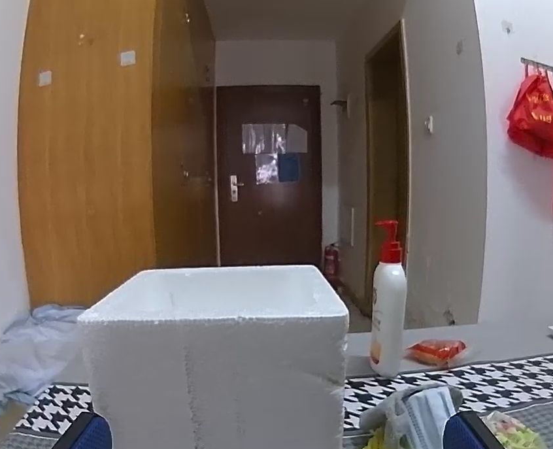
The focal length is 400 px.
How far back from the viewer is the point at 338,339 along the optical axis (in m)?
0.243

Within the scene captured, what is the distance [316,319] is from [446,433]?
0.472 feet

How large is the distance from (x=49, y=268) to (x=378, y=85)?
2496 millimetres

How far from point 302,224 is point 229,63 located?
6.037 ft

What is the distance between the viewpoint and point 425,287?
6.557 ft

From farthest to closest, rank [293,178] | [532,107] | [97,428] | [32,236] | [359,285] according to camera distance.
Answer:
1. [293,178]
2. [359,285]
3. [32,236]
4. [532,107]
5. [97,428]

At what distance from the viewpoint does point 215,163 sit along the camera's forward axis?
155.98 inches

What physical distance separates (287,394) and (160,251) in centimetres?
140.2

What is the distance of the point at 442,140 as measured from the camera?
179.3cm

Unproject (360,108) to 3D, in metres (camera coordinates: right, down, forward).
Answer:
(0.669, -0.959, 3.131)

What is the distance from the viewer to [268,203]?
4025 mm

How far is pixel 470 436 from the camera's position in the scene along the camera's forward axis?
85 millimetres

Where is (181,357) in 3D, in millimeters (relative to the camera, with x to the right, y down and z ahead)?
(-60, 82, 236)

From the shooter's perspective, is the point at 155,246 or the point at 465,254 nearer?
the point at 155,246

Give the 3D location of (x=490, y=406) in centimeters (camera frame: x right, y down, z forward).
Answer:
(25.1, 20.0, 38.4)

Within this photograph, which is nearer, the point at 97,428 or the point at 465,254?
the point at 97,428

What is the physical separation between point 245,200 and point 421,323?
93.86 inches

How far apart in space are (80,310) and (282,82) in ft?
10.484

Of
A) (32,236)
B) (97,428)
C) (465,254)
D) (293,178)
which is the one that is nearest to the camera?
(97,428)

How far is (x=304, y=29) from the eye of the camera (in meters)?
3.618

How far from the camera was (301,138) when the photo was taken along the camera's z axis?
3997 millimetres

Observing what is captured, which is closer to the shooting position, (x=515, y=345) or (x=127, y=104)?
(x=515, y=345)

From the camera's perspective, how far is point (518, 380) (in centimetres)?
44.0
